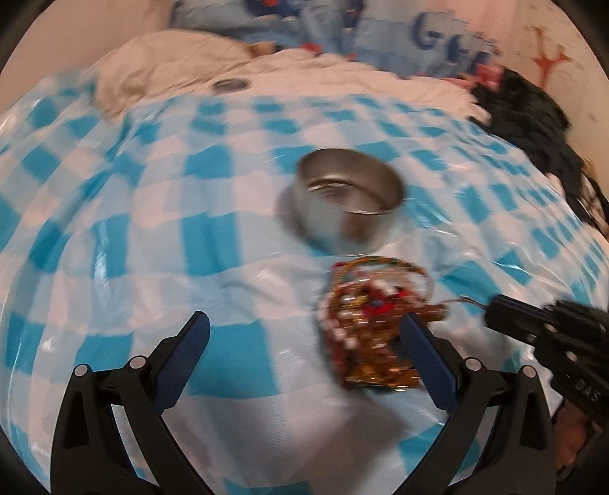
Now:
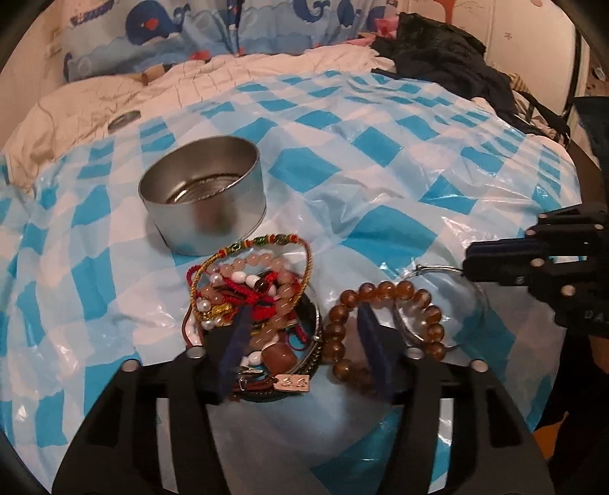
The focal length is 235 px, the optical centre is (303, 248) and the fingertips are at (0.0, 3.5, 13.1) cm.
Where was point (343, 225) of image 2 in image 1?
[443, 266]
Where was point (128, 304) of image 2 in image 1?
[256, 275]
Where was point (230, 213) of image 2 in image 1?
[371, 230]
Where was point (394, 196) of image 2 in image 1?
[479, 254]
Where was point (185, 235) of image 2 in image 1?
[327, 233]
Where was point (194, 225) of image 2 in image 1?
[339, 228]
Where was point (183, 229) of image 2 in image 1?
[328, 228]
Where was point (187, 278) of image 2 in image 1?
[330, 270]
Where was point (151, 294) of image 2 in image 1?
[284, 273]
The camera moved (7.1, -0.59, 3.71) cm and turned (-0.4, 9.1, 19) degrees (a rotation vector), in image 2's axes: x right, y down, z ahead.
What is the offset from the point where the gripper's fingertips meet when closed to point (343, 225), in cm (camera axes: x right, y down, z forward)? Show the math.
In image 1: (443, 266)
Lens distortion: too large to triangulate
Depth by eye ≈ 17.8 cm
Right of the camera = (x - centre x) · depth / focal length = (343 - 303) · 17.8 / 235 = 3.0 cm
Down from the camera = (y - centre y) · depth / focal length = (225 - 248) · 17.8 / 235 = -1.7 cm
Offset = (right, down, depth) - fingertips = (3.0, -1.7, 17.8) - (0.0, 3.5, 13.1) = (3.0, -5.2, 4.7) cm
Between the fingers? no
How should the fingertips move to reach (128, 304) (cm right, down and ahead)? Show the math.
In image 1: (256, 275)
Lens distortion: too large to triangulate
Depth by eye ≈ 12.9 cm
Right of the camera ≈ -12.4 cm
Down from the camera ≈ 4.0 cm
Offset = (right, down, depth) - fingertips = (-12.4, 4.0, 12.9) - (0.0, 3.5, 13.1) = (-12.4, 0.5, -0.2) cm
Between the fingers? no
